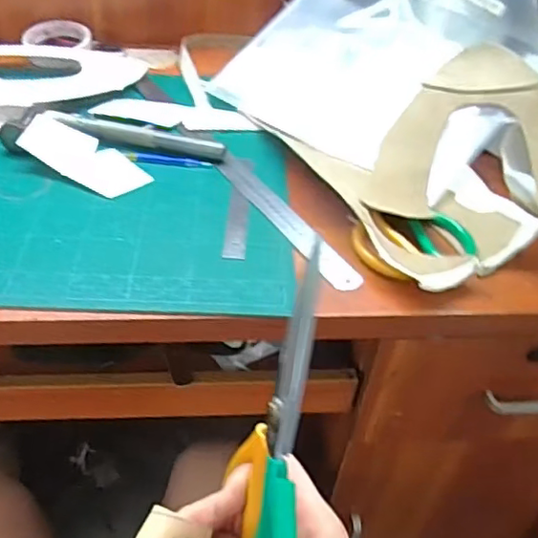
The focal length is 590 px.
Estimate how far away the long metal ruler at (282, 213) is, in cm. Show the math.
Edges: (225, 161), (356, 289)
Actual span ≈ 17.9 cm
Span in the image = sqrt((356 - 225)^2 + (289 - 161)^2) = 183 px
Distance from the camera = focal length * actual span / span in the image = 590 * 17.9 / 183 = 57.7 cm
